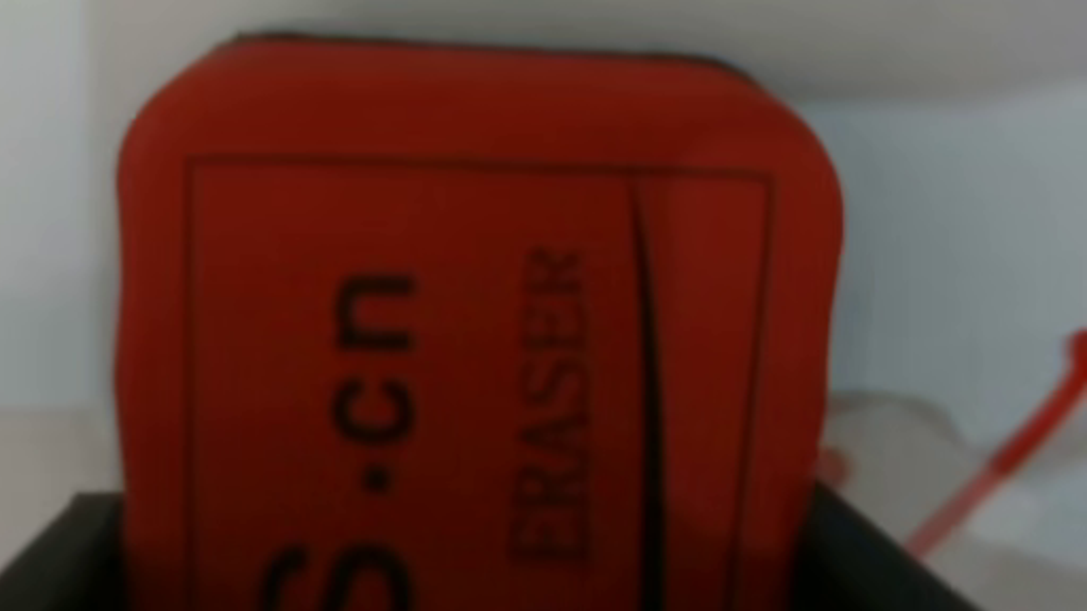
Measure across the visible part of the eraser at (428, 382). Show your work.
Physical size ≈ 6.2 cm
Opposite edges: (115, 382), (824, 382)
Apparent size = 824 - 115 = 709 px
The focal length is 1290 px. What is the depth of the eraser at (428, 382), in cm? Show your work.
Depth = focal length * physical size / apparent size = 1290 * 6.2 / 709 = 11.3 cm
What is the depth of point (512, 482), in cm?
11.4
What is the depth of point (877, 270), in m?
0.147
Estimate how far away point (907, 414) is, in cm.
15.1
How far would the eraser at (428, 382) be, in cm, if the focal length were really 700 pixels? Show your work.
Depth = focal length * physical size / apparent size = 700 * 6.2 / 709 = 6.1 cm
